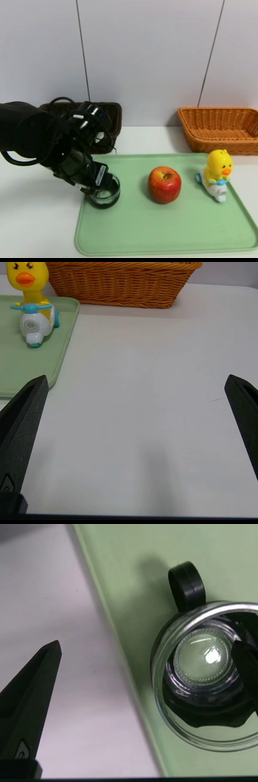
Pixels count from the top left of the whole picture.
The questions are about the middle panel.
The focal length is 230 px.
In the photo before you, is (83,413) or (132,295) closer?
(83,413)

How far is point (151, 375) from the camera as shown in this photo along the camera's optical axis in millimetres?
300

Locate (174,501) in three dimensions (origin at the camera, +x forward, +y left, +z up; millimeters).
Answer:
(185, -36, -87)

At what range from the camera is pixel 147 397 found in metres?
0.270

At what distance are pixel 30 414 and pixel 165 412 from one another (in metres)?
0.179

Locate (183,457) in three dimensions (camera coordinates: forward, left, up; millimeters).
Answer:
(215, -49, -61)

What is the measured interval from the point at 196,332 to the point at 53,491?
1.070ft

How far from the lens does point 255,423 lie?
9.1 cm

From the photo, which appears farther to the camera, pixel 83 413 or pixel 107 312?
pixel 107 312

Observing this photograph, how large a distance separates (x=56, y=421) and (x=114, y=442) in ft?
0.213

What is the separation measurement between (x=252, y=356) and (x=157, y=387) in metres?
0.167

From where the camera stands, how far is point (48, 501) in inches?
6.93

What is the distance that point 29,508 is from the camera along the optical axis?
170mm

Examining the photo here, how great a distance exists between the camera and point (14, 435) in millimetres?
79

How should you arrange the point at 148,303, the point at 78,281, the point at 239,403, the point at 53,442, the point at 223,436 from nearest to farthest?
the point at 239,403 → the point at 53,442 → the point at 223,436 → the point at 78,281 → the point at 148,303

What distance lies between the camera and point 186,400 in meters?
0.270

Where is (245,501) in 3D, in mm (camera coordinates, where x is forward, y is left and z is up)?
(189, -92, -89)

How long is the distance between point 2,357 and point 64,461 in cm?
18.5

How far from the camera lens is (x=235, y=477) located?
204 millimetres

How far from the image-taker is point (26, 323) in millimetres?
306

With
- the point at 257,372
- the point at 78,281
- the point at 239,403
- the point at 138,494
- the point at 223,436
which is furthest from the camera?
the point at 78,281

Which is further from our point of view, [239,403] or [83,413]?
[83,413]

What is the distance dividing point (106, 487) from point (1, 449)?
133 mm
